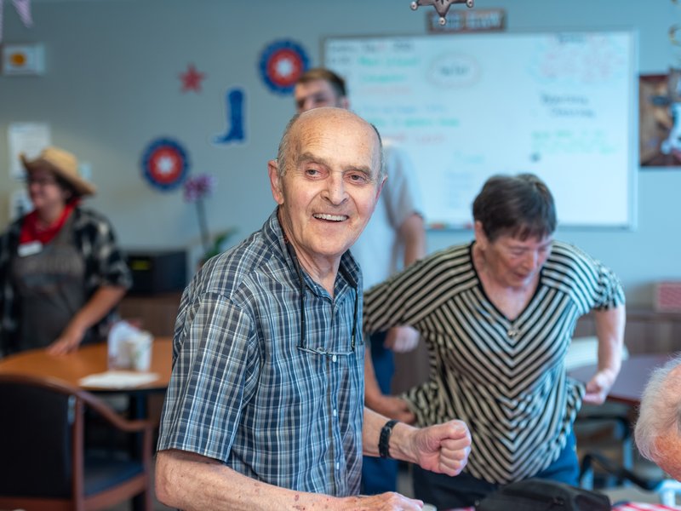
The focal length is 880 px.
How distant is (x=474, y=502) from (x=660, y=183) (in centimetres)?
348

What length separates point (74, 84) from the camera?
5.73 meters

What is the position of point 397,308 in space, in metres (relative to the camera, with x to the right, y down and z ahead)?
(0.14, 0.13, 2.22)

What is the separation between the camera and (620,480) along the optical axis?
129 inches

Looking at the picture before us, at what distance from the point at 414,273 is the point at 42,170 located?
2.30 metres

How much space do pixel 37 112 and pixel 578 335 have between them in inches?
146

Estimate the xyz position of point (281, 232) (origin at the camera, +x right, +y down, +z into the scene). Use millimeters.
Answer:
(-99, -38, 1478)

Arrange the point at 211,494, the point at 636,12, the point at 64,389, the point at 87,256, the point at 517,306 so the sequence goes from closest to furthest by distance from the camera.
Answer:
the point at 211,494, the point at 517,306, the point at 64,389, the point at 87,256, the point at 636,12

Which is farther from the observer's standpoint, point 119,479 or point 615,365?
point 119,479

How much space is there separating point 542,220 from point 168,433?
3.55ft

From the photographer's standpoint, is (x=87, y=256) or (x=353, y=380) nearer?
(x=353, y=380)

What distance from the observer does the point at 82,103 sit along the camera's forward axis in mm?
5730

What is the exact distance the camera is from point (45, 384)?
2996 mm

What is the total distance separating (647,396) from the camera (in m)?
1.53

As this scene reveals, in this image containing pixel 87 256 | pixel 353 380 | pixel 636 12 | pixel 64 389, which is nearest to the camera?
pixel 353 380

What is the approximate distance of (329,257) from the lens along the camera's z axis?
150 cm

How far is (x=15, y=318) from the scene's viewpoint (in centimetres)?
406

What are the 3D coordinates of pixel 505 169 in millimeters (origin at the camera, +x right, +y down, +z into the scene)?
(974, -506, 5199)

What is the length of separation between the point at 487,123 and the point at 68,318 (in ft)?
8.70

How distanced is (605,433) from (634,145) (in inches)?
65.6

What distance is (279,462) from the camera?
4.62ft

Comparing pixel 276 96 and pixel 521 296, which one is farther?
pixel 276 96

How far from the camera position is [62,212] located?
157 inches
